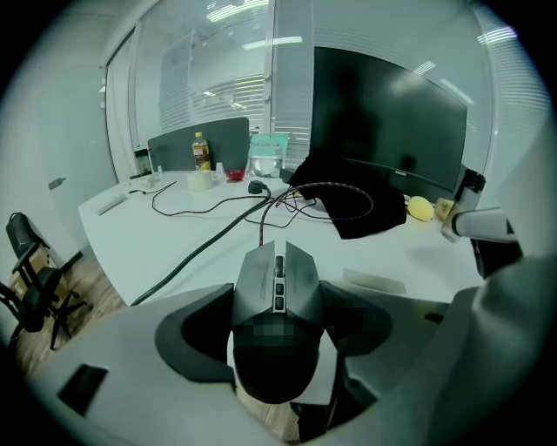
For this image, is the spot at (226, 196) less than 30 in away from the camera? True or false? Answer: True.
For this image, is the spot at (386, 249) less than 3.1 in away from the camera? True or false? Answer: False.
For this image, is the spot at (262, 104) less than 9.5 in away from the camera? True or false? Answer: False.
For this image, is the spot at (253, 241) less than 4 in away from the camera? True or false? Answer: False.
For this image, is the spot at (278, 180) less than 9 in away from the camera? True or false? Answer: False.
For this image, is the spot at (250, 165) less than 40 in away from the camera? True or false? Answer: True.
